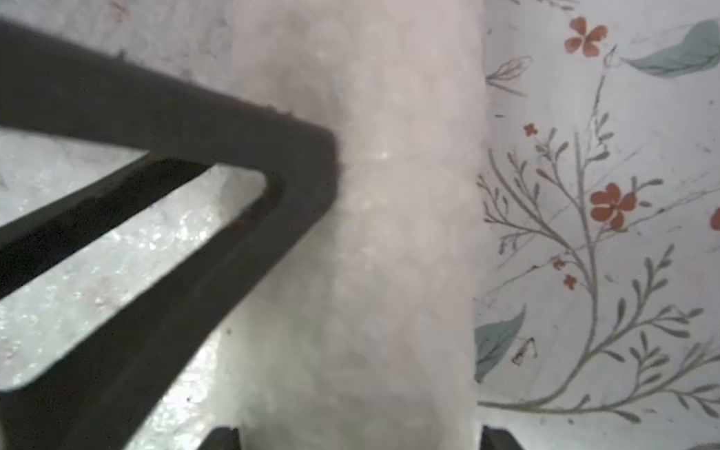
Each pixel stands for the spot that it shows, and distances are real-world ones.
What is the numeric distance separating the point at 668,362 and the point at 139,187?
15.1 cm

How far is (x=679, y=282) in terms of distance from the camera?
0.137 meters

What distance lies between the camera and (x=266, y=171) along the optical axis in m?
0.074

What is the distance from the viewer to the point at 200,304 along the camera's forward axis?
64 mm

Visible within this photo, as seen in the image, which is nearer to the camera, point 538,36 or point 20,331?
point 538,36

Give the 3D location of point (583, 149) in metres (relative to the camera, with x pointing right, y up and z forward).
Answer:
(0.070, 0.022, 0.143)

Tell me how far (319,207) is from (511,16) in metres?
0.103

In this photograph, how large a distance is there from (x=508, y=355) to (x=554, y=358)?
0.044 feet

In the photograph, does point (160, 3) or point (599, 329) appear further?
point (160, 3)

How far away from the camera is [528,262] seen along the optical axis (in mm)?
145

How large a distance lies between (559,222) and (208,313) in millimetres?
115

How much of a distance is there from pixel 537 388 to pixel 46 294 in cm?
17.7

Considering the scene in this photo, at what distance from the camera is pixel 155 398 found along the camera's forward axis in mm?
58

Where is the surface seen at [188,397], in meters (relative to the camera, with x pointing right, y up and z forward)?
(-0.060, -0.056, 0.165)

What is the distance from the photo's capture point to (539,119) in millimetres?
145

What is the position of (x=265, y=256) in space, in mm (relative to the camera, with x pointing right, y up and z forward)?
(-15, -5, 75)

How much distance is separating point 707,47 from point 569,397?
10.7 centimetres

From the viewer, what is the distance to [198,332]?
0.064 metres

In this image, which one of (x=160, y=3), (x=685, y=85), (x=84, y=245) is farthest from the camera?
(x=160, y=3)

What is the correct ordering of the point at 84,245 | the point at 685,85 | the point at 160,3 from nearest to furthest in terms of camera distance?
the point at 84,245 < the point at 685,85 < the point at 160,3

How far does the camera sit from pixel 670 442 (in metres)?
0.137

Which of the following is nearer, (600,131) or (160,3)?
(600,131)

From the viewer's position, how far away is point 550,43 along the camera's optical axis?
0.477 ft
